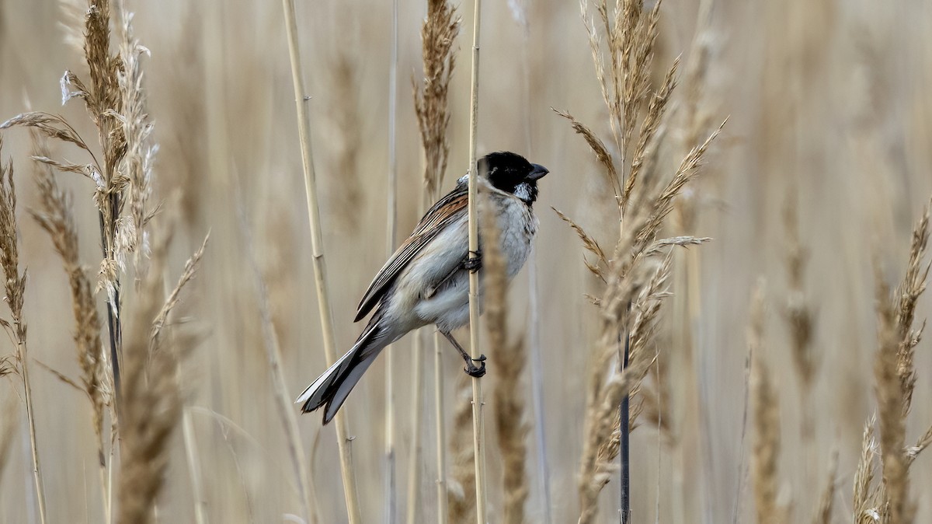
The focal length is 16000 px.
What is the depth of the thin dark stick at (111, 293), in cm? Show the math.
Endpoints: (103, 215), (118, 395)
True size ~ 7.0 cm
Size in the image = sqrt((118 - 103)**2 + (395 - 215)**2) = 181 px
Distance from the camera = focal length * true size / size in the image = 16000 * 7.0 / 181 = 618.8 cm
